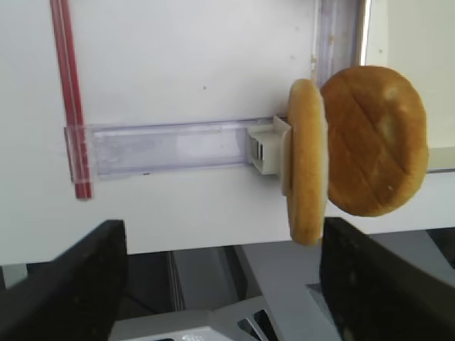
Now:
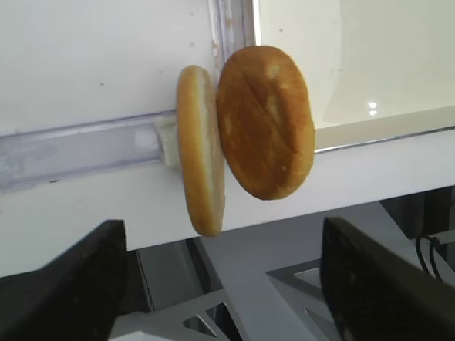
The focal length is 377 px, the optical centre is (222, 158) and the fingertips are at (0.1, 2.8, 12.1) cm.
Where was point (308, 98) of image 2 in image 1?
[425, 123]
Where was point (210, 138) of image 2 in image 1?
[328, 151]
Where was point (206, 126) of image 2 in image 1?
[326, 140]
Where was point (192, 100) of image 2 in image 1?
[315, 114]
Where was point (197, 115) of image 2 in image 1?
[320, 128]
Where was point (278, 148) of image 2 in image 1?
[386, 168]
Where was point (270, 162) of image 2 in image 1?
[372, 180]
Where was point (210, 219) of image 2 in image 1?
[315, 229]
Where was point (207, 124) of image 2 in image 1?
[327, 138]
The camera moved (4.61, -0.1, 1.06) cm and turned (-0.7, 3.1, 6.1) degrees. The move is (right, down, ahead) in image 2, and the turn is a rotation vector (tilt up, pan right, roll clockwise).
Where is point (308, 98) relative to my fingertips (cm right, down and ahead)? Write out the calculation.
Match in image 1: (425, 123)
Lens distortion: small
With the camera's turn undone = (425, 123) rotated by (0.7, -3.1, -6.1) degrees = (395, 100)
Shift in x = 395 - 308 = 87 px
Pixels from centre = 395 - 222 = 173 px
Depth = (focal length * move right - pixels from centre * move ahead) / shift = (377 * 4.61 - 173 * 1.06) / 87 = (1737.97 - 183.38) / 87 = 1554.59 / 87 = 17.9 cm
Right of the camera = (x - centre x) * depth / focal length = (308 - 222) * 17.9 / 377 = 4.1 cm
Down from the camera = (y - centre y) * depth / focal length = (98 - 158) * 17.9 / 377 = -2.8 cm
Offset = (right, down, depth) - fingertips = (4.1, -2.8, 17.9) - (0.1, 2.8, 12.1) = (4.0, -5.6, 5.8) cm
Would closing now pinch that exact spot? no
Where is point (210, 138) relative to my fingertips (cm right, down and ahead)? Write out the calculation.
Match in image 1: (328, 151)
Lens distortion: small
With the camera's turn undone = (328, 151) rotated by (0.7, -3.1, -6.1) degrees = (305, 137)
Shift in x = 305 - 210 = 95 px
Pixels from centre = 305 - 222 = 83 px
Depth = (focal length * move right - pixels from centre * move ahead) / shift = (377 * 4.61 - 83 * 1.06) / 95 = (1737.97 - 87.98) / 95 = 1649.99 / 95 = 17.4 cm
Right of the camera = (x - centre x) * depth / focal length = (210 - 222) * 17.4 / 377 = -0.6 cm
Down from the camera = (y - centre y) * depth / focal length = (138 - 158) * 17.4 / 377 = -0.9 cm
Offset = (right, down, depth) - fingertips = (-0.6, -0.9, 17.4) - (0.1, 2.8, 12.1) = (-0.7, -3.7, 5.3) cm
Would closing now pinch that exact spot? no
